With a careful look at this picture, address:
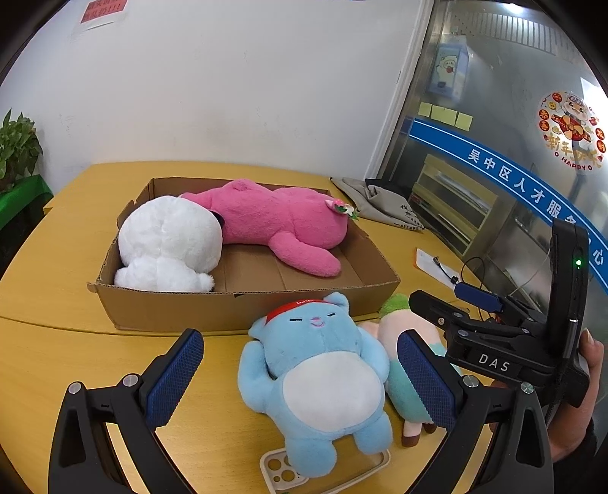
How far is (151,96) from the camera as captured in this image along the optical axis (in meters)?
0.58

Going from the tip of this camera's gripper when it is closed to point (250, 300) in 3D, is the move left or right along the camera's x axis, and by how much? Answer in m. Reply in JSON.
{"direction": "left", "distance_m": 0.060}

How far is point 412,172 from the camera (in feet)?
3.33

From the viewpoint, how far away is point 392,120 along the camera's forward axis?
3.098ft

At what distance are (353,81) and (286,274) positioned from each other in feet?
3.05

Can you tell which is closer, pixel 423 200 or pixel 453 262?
pixel 453 262

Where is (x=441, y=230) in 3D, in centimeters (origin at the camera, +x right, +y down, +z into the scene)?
(61.2, -14.2, 87.9)

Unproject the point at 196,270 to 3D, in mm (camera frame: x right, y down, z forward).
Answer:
(-144, 11, 298)

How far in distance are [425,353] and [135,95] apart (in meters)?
1.07

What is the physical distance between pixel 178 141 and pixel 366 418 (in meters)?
1.01

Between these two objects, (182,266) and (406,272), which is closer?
(182,266)

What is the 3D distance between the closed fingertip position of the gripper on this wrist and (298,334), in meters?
0.11

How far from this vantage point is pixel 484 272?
2.267 feet

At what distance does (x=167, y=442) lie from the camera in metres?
0.16

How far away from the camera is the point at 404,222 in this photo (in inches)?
32.15

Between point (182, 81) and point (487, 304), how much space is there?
1.04m

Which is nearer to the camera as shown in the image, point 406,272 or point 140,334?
point 140,334

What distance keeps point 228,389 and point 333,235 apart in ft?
1.10

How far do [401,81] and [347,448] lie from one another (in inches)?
52.53

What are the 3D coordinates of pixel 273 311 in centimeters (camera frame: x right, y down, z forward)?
(-3.5, 6.0, 28.7)

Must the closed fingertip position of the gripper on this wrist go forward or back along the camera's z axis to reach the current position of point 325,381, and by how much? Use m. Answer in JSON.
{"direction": "forward", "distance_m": 0.067}

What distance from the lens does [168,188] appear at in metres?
0.45

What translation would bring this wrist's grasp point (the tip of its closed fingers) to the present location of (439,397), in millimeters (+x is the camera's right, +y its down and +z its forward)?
(51, 15, -66)

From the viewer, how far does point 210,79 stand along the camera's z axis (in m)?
0.63

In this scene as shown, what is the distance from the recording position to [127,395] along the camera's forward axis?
55 mm

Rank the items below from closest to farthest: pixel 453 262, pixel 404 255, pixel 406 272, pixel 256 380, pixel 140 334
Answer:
pixel 256 380 < pixel 140 334 < pixel 406 272 < pixel 404 255 < pixel 453 262

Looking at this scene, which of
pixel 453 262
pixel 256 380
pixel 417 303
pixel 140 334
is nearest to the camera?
pixel 417 303
